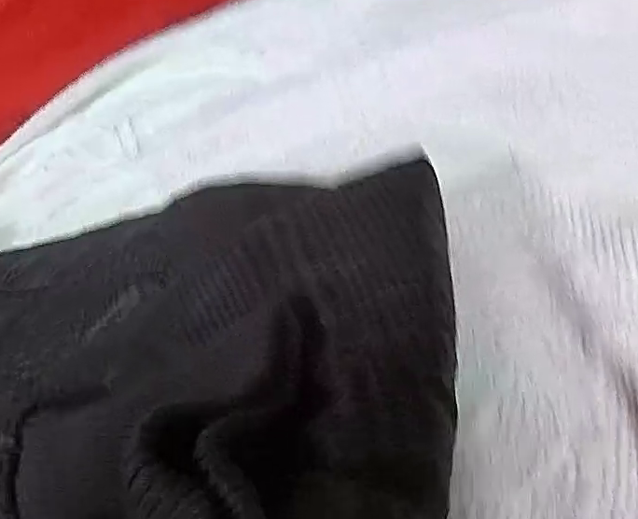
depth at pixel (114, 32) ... 20.0 inches
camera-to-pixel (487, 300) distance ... 6.7 inches
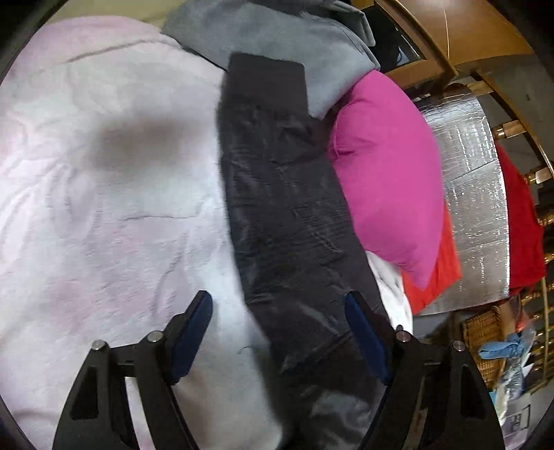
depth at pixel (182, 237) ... 5.0 inches
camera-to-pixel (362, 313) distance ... 3.5 inches
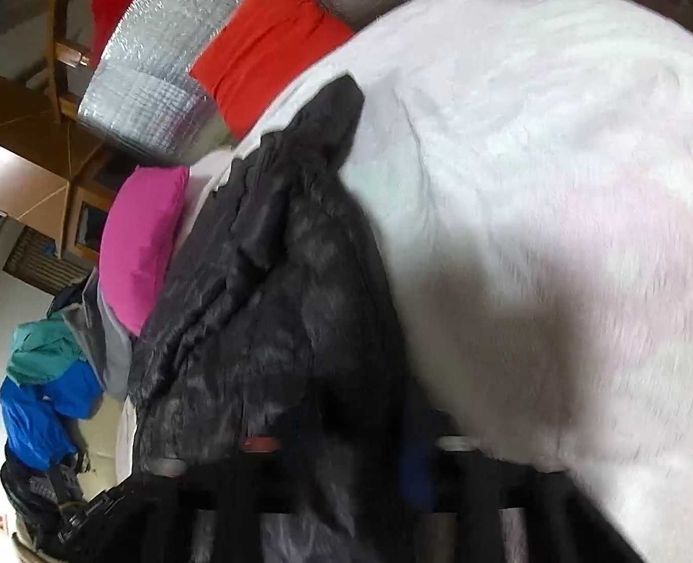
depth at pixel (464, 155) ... 6.2 inches
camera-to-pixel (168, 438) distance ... 10.2 inches
